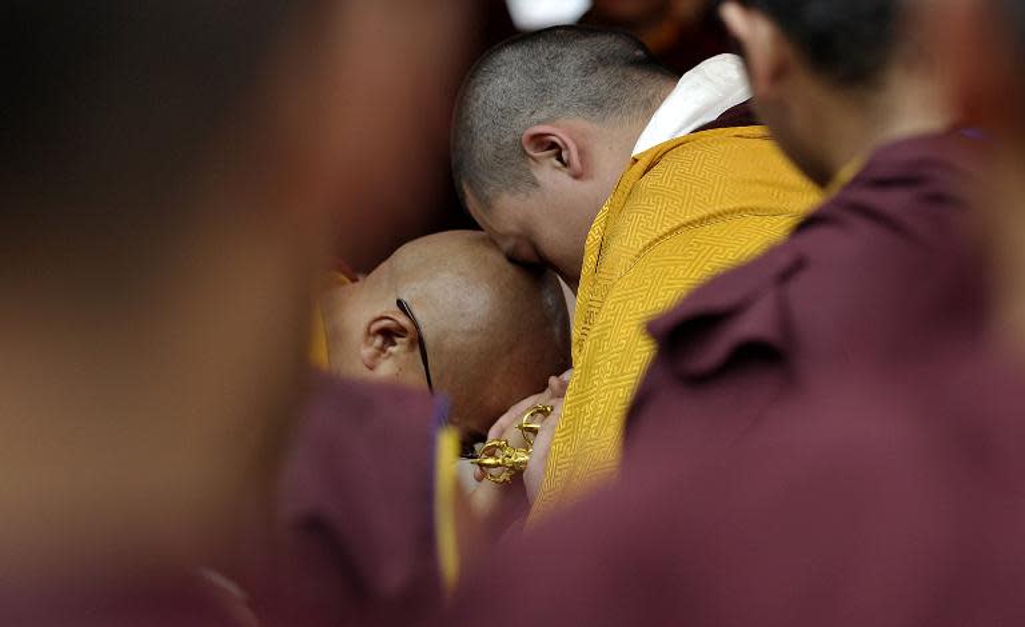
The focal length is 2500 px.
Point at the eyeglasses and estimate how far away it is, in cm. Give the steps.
Position in the image: (430, 386)
Edges: (399, 299), (475, 458)
Size in the image = sqrt((475 - 399)^2 + (458 - 299)^2) = 176 px
Real size ≈ 15.9 cm
Distance = focal length * real size / size in the image = 2500 * 15.9 / 176 = 225.9 cm
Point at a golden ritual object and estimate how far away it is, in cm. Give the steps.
Position in the image: (509, 454)
Edges: (486, 478), (549, 406)
Size in the image = sqrt((549 - 486)^2 + (478 - 406)^2) = 96 px
Real size ≈ 8.0 cm
Distance = focal length * real size / size in the image = 2500 * 8.0 / 96 = 208.3 cm
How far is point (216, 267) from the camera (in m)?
1.105
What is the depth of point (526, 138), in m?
2.211
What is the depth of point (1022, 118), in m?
1.098
